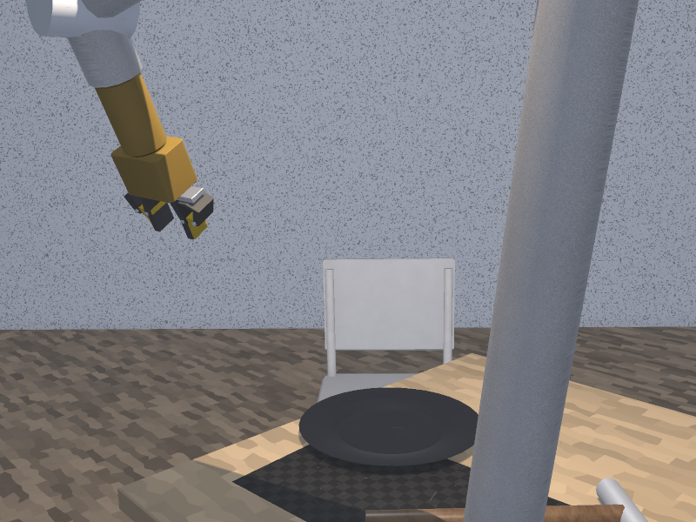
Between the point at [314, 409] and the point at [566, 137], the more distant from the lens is the point at [314, 409].
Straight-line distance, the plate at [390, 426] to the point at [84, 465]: 212.4 cm.
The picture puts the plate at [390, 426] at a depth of 96.4 cm.
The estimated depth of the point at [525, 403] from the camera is 41.0 cm.
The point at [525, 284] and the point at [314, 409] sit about 65.7 cm from each other.
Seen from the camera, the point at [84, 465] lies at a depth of 271.0 cm.
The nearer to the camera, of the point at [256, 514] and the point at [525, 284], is the point at [525, 284].
